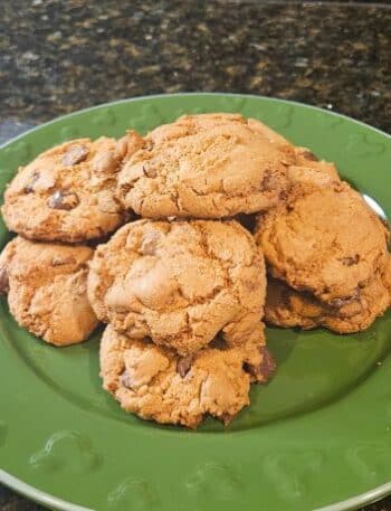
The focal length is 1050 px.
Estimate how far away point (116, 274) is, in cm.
42.8
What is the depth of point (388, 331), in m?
0.451
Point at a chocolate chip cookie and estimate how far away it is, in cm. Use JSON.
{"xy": [180, 283], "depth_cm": 41.3}
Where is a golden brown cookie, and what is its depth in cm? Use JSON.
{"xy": [206, 170], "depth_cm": 42.2}
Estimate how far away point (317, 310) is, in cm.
44.6
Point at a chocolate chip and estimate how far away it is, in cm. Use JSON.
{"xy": [263, 366], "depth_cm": 43.1}
